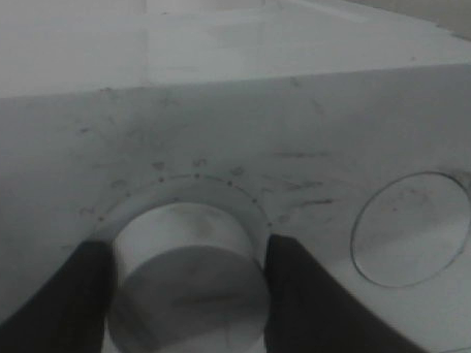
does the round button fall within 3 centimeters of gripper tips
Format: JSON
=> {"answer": false}
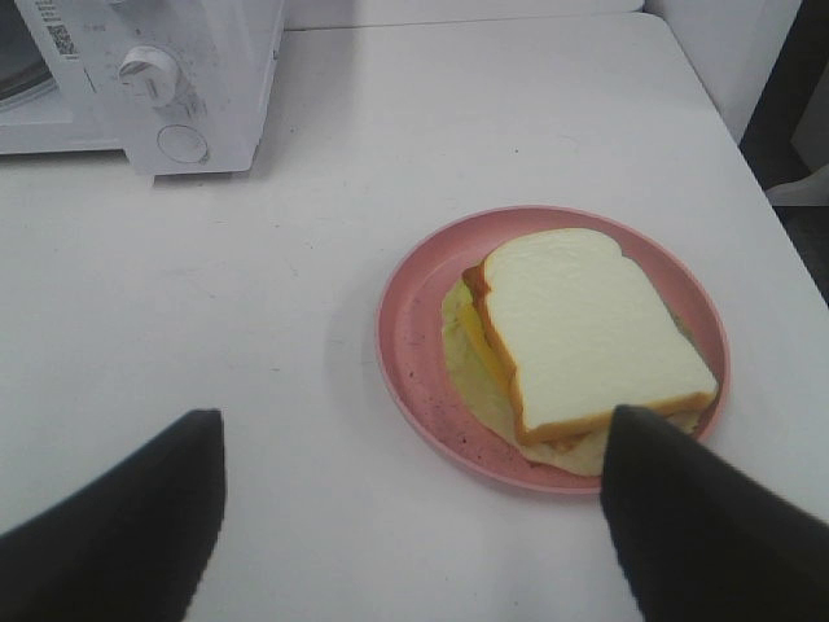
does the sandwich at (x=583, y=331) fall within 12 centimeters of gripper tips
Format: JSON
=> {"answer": false}
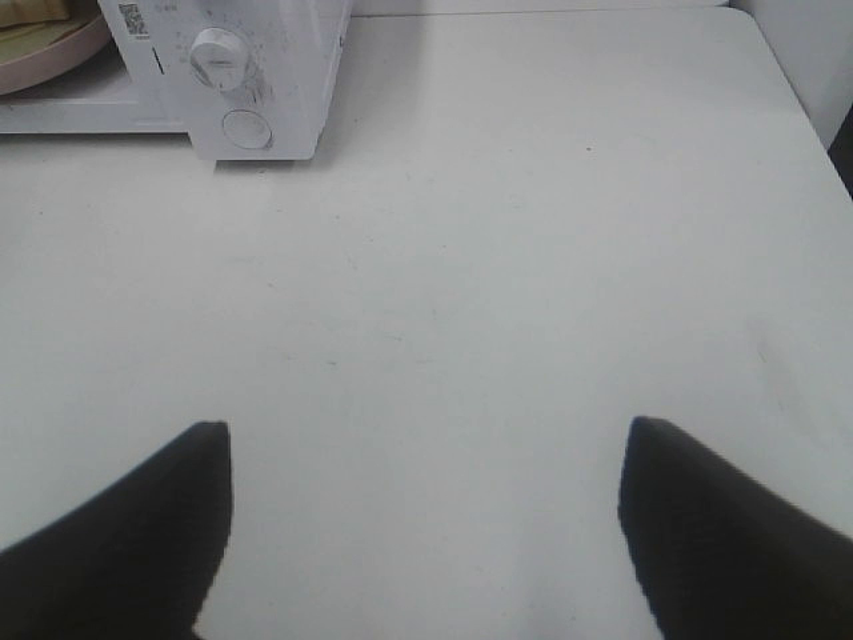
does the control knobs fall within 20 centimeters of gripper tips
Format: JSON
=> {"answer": false}
